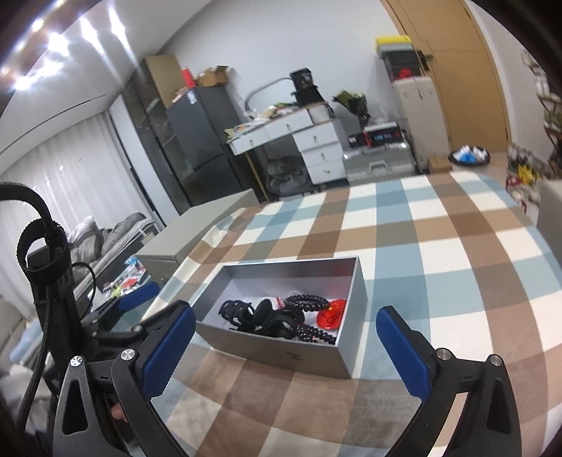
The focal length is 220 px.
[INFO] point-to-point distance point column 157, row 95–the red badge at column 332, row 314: 285 cm
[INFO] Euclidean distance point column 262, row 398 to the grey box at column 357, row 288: 14 cm
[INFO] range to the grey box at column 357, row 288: 18 cm
